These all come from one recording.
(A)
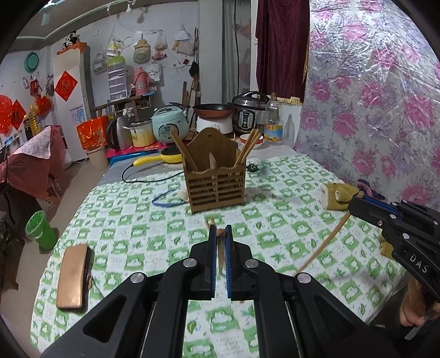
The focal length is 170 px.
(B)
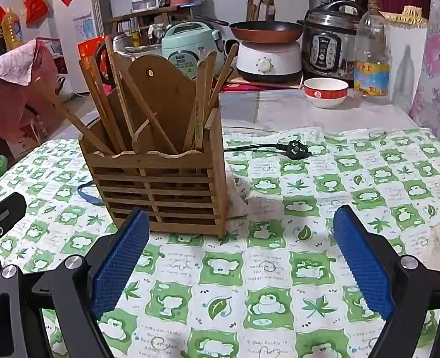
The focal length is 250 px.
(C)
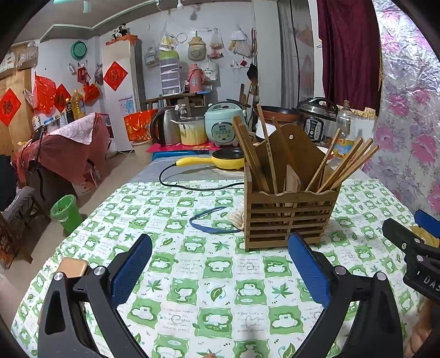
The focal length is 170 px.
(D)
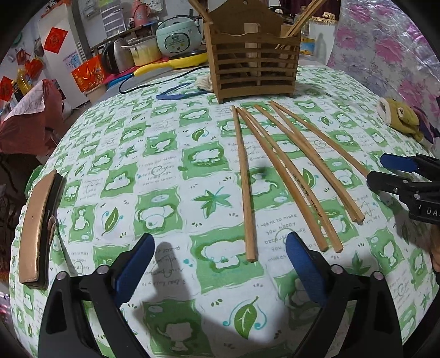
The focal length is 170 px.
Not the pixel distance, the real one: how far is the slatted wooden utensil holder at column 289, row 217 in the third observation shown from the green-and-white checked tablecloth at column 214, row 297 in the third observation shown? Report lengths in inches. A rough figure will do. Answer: About 6 inches.
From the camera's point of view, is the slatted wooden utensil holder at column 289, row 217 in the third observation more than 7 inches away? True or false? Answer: True.
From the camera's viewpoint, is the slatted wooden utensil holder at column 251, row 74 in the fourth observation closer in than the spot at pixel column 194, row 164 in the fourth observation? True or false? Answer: False.
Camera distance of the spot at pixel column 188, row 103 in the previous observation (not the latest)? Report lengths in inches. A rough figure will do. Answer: About 69 inches.
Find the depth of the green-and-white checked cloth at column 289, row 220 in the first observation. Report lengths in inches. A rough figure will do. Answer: About 15 inches.
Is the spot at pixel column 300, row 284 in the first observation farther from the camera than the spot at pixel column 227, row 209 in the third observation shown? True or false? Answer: False.
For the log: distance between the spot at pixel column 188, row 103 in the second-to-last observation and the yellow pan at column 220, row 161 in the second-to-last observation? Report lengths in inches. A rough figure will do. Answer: About 59 inches.
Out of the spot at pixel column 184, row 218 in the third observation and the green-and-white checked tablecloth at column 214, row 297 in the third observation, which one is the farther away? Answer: The spot at pixel column 184, row 218 in the third observation.
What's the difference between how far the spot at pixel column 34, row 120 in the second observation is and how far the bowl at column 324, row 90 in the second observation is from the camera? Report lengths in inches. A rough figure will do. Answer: About 41 inches.
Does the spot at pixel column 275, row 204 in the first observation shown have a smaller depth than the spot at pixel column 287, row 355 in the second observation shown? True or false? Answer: False.
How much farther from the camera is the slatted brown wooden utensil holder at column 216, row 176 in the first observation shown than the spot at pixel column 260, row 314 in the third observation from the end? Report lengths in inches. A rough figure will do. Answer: 7 inches.
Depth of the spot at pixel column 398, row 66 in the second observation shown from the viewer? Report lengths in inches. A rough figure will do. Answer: About 24 inches.
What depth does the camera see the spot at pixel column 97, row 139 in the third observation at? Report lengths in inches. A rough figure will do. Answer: About 54 inches.
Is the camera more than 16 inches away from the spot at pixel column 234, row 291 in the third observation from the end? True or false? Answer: False.
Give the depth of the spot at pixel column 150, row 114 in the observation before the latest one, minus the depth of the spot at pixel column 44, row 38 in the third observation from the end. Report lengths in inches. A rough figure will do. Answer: -19 inches.
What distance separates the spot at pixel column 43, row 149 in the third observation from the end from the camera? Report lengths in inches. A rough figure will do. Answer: About 22 inches.
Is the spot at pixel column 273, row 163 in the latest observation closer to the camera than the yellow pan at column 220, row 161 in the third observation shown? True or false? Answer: True.
